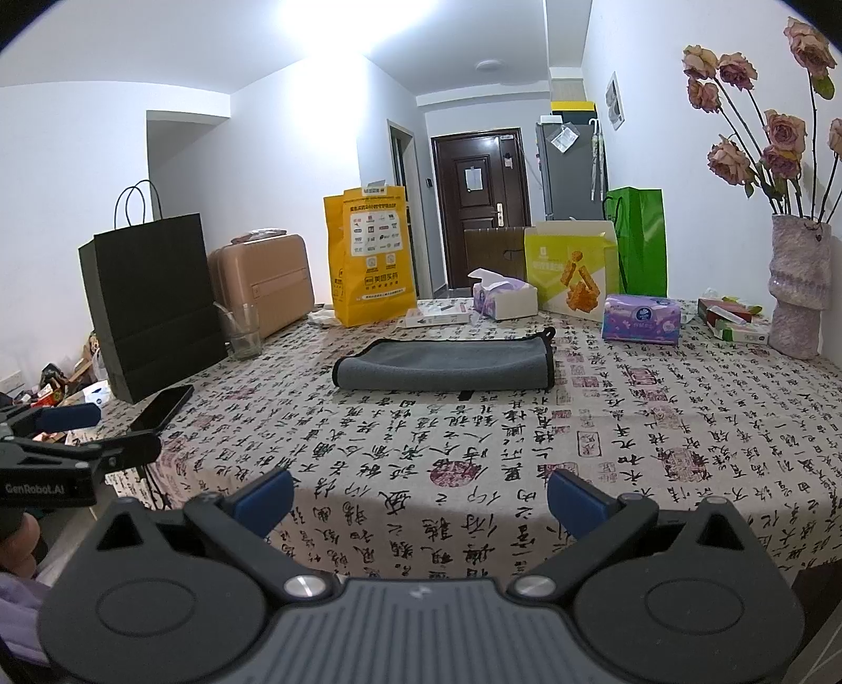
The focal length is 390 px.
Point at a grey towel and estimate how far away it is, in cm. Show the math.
Pixel: (515, 366)
Opposite edges: (333, 368), (552, 357)
Span in pixels = √((552 - 333)² + (368 - 357)²) = 219 px
Actual span ≈ 28.8 cm
Distance = focal length × actual span / span in pixels = 390 × 28.8 / 219 = 51.3 cm
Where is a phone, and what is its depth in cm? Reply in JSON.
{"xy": [171, 400], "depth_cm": 55.0}
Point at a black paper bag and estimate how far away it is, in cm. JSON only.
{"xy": [147, 279], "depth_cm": 58.2}
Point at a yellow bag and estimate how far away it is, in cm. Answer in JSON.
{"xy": [369, 257], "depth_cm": 81.2}
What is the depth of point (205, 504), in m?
0.077
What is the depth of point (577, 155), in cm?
273.6
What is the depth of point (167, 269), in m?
0.618
